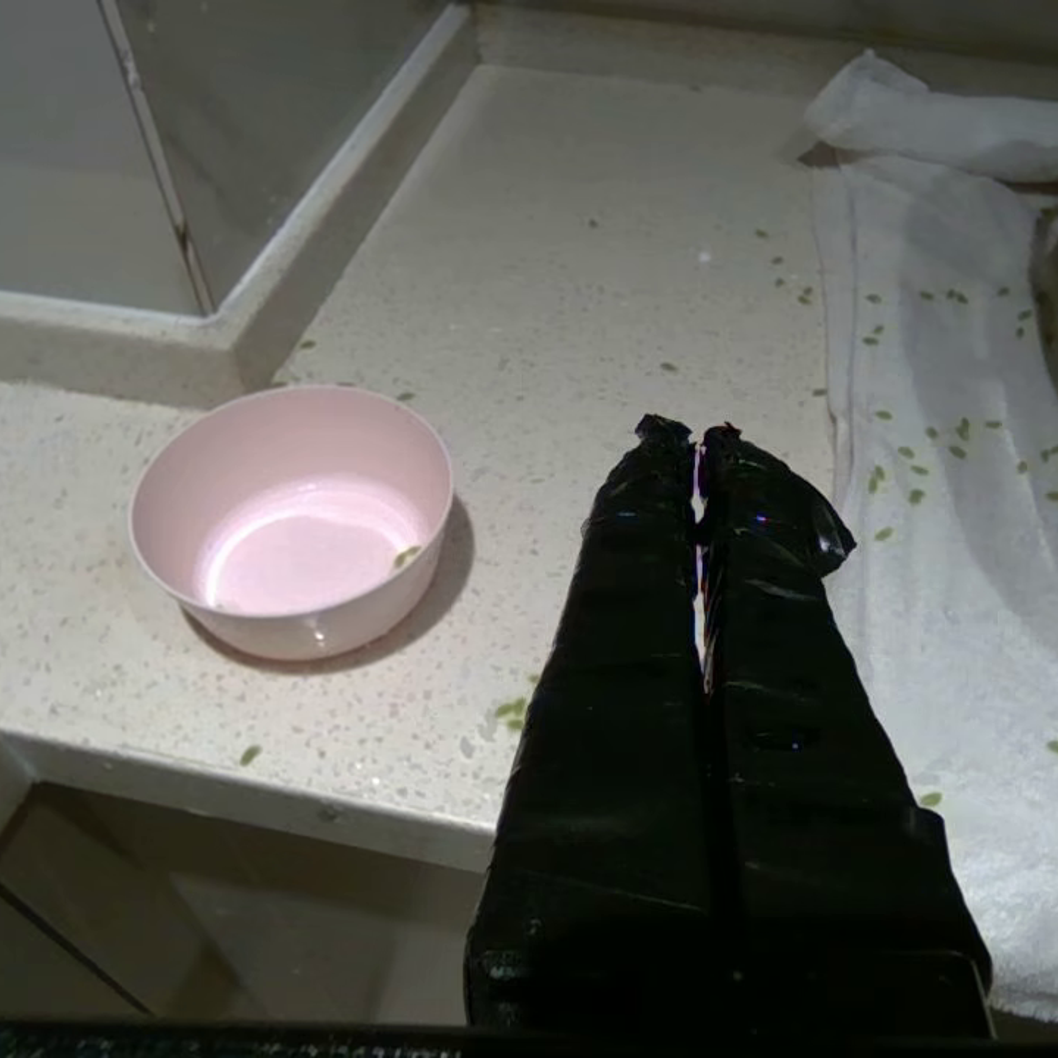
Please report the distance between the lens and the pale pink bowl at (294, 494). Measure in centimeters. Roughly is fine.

approx. 42 cm

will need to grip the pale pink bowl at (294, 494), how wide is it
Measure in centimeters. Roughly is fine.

approx. 12 cm

